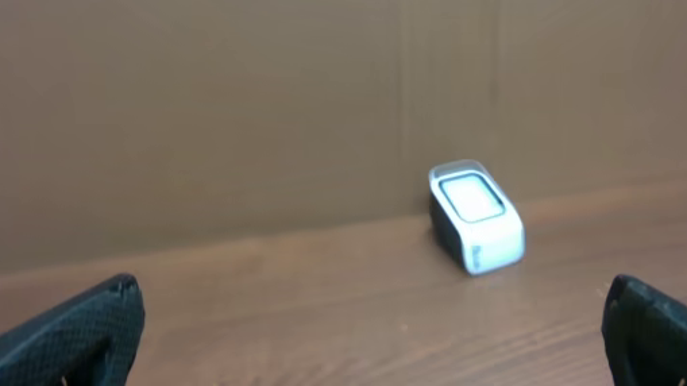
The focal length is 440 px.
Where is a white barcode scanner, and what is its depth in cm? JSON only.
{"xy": [474, 215], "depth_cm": 57.0}
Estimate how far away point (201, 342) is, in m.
0.491
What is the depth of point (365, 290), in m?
0.550
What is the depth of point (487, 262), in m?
0.563
